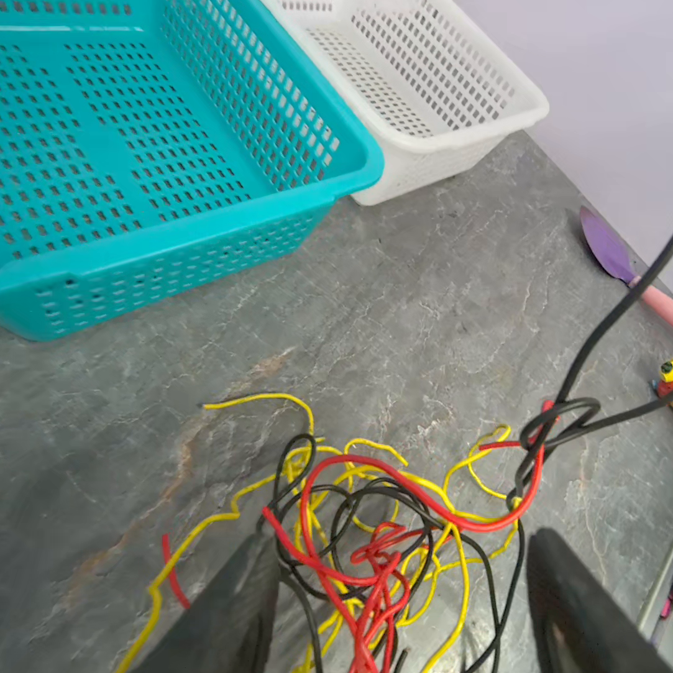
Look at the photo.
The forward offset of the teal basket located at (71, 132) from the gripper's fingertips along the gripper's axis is 0.298 m.
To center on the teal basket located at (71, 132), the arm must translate left.
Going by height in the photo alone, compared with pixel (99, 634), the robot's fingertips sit higher.
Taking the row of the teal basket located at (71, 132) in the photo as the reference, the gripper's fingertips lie below it.
